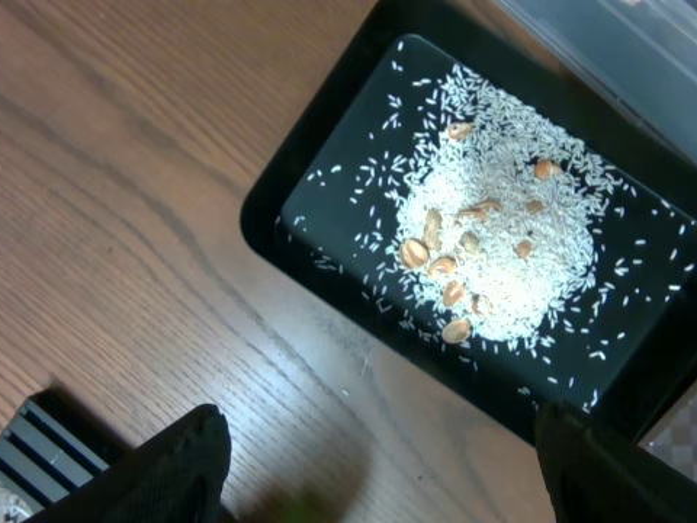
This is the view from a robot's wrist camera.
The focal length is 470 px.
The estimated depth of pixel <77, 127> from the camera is 34.7 cm.
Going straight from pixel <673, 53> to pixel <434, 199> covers 16.0 cm.
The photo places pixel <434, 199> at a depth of 31.2 cm.
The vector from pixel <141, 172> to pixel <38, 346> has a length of 15.0 cm.
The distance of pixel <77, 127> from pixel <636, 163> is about 38.2 cm.
